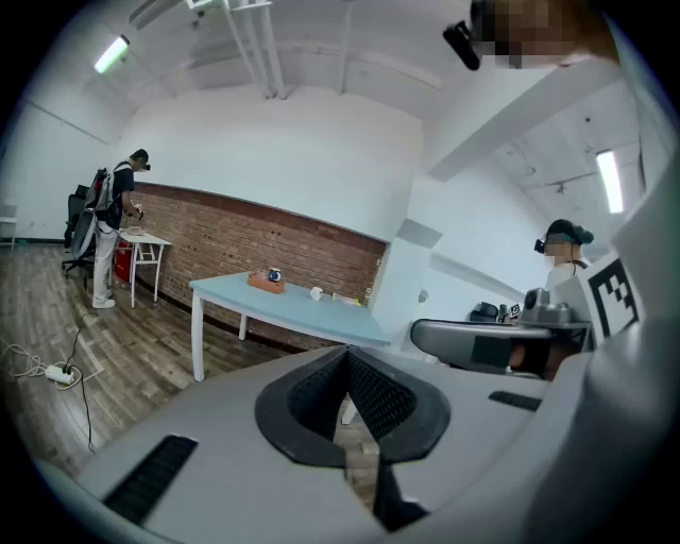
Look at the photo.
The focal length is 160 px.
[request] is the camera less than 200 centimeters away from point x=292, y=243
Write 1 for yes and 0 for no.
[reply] 1
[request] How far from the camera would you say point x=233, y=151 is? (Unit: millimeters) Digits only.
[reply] 1265
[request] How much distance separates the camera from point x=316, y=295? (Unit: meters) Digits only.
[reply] 1.207
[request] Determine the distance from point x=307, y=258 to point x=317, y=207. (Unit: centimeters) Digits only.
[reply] 49.3
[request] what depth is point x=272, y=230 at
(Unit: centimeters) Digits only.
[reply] 149.7
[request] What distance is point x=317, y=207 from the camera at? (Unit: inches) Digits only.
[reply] 54.5
